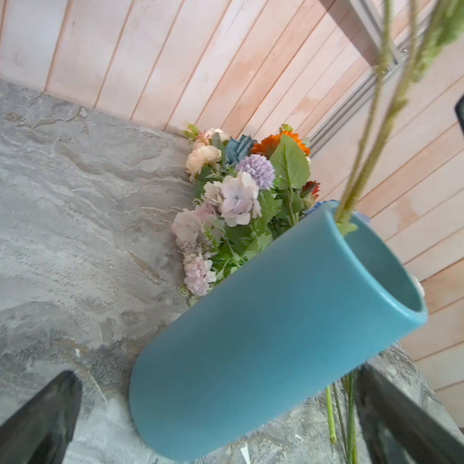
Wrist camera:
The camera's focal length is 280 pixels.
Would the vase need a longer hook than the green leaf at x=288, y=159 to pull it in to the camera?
no
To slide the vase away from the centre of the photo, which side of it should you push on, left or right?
left
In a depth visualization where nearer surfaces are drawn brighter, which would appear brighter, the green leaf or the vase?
the vase
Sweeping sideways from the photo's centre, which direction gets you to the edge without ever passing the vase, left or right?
left
